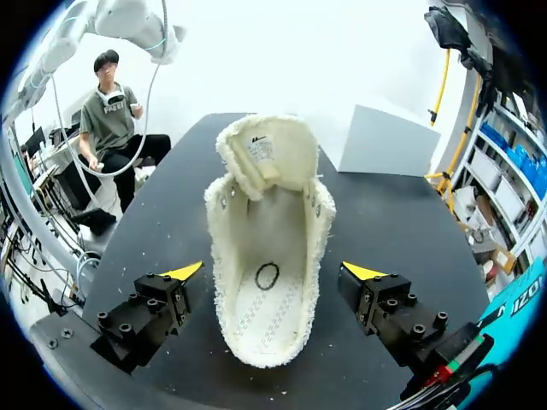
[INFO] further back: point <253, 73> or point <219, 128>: point <253, 73>
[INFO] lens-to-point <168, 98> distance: 1.069 meters
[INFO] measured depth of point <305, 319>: 0.108 meters
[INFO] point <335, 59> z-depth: 0.884 meters
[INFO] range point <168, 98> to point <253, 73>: 0.697 meters
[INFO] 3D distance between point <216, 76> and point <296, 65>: 0.554 meters
